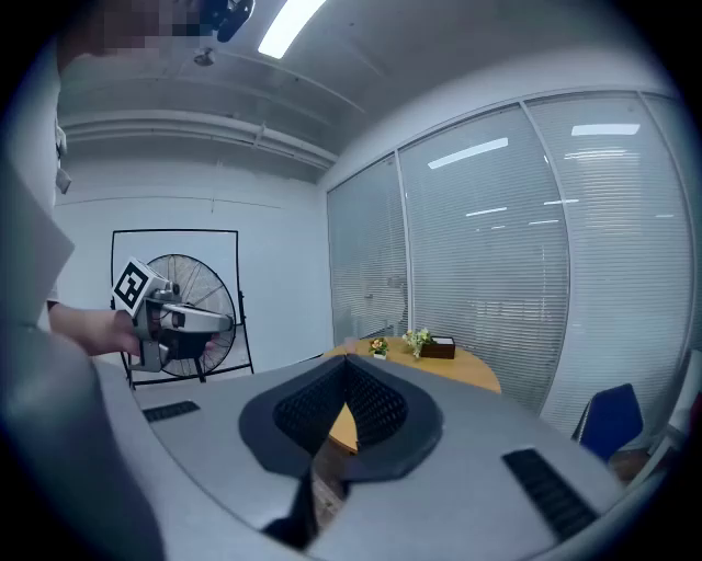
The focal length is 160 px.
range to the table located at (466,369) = 73.7 cm
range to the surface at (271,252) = 189.3 cm
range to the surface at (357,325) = 185.3 cm
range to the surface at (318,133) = 214.5 cm
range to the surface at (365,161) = 162.7 cm
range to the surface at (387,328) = 153.3 cm
